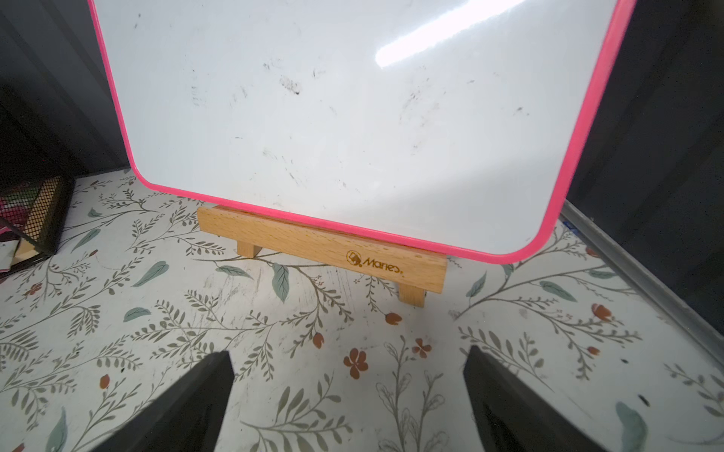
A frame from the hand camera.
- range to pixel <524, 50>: 12.3 centimeters.
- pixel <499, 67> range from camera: 12.9 centimeters.
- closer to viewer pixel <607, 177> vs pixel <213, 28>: Pixel <213, 28>.
